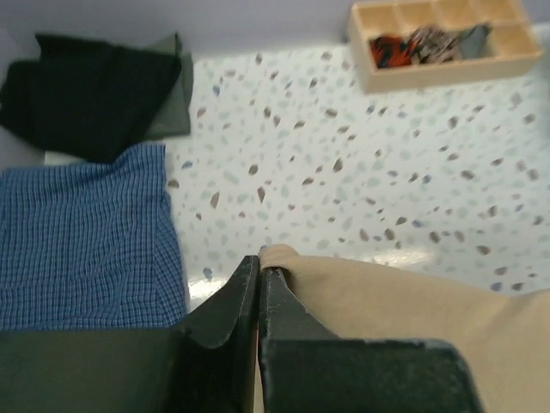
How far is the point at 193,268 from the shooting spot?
19.61 inches

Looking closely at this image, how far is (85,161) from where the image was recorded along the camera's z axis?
52.6 centimetres

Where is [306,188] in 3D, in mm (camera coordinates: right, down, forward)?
(42, -34, 543)

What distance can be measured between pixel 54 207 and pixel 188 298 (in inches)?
9.77

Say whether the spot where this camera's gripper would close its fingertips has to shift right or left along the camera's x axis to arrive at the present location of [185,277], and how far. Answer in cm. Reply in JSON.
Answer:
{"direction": "left", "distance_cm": 13.2}

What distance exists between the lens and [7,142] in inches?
20.88

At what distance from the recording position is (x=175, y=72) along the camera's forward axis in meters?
0.57

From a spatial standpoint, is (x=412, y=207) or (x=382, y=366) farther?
(x=412, y=207)

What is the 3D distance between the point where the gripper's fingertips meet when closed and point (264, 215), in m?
0.38

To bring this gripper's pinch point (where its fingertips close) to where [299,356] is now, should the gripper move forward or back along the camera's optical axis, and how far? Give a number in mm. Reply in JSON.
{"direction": "back", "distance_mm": 116}

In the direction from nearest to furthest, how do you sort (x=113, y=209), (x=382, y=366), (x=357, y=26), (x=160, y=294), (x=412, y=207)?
(x=382, y=366), (x=160, y=294), (x=113, y=209), (x=412, y=207), (x=357, y=26)

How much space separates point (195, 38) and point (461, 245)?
0.58 metres

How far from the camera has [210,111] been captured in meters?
0.59

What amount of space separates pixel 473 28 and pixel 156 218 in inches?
24.84

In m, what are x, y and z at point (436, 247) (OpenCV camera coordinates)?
(0.240, 0.059, 0.515)

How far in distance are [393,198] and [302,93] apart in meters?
0.25

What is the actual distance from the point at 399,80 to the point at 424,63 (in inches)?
1.93

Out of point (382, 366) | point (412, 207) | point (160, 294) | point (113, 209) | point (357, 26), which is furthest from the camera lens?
point (357, 26)

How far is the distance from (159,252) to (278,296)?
42.0 cm

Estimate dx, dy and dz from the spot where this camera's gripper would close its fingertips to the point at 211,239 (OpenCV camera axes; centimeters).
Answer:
(-9.7, 2.2, 36.4)

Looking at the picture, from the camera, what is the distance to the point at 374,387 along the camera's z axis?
30 millimetres

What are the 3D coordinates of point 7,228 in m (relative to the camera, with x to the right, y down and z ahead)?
(-0.397, 0.028, 0.481)

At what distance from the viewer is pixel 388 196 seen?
1.776 feet

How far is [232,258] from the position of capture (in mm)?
504

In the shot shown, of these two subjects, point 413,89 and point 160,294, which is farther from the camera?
point 413,89

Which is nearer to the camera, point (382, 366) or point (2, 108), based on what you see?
point (382, 366)

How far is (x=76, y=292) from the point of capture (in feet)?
1.53
